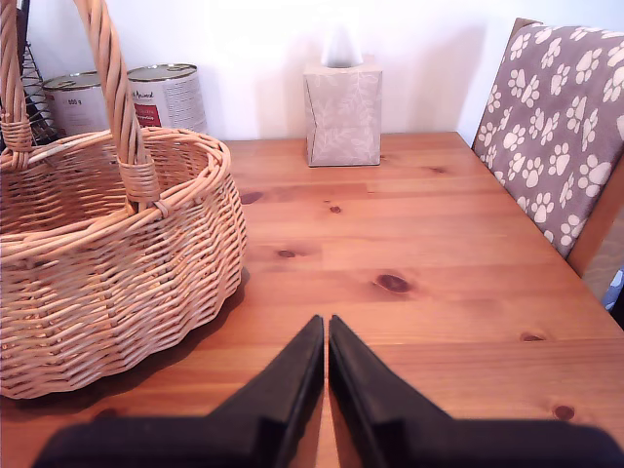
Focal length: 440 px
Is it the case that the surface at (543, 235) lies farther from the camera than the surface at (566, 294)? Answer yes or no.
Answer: yes
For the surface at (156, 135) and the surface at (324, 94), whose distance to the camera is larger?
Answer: the surface at (324, 94)
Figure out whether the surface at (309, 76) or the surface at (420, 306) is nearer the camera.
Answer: the surface at (420, 306)
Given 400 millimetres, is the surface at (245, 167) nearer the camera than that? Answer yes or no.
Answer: no
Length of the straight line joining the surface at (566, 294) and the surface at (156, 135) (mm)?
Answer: 359 millimetres
